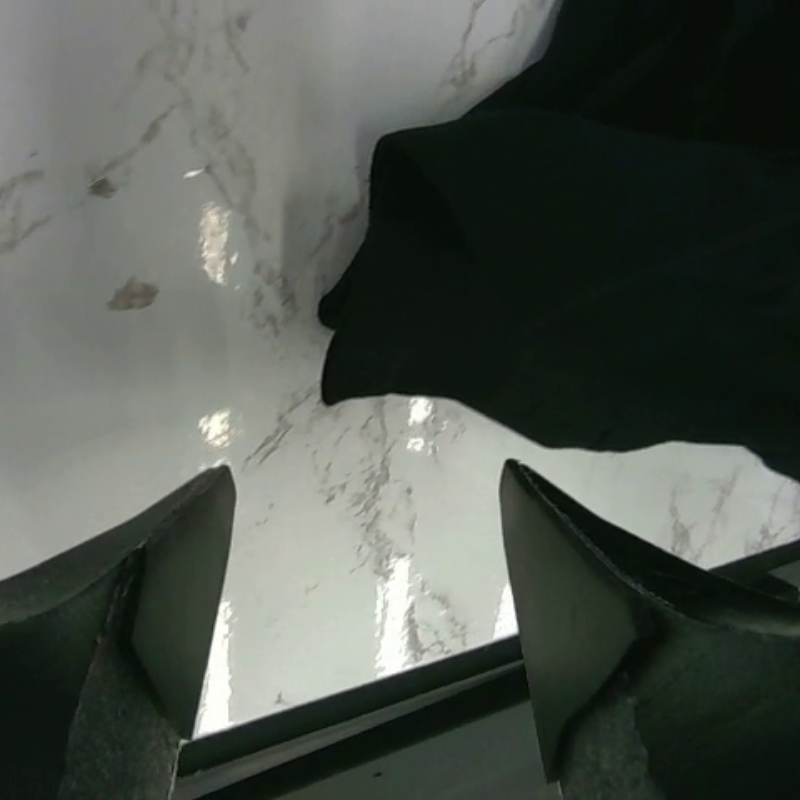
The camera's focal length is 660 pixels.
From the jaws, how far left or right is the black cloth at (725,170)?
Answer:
3.2 in to the right
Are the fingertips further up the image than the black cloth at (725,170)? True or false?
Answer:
false
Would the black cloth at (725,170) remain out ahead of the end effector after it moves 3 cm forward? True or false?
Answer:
true
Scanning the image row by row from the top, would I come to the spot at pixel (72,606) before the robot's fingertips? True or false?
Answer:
false
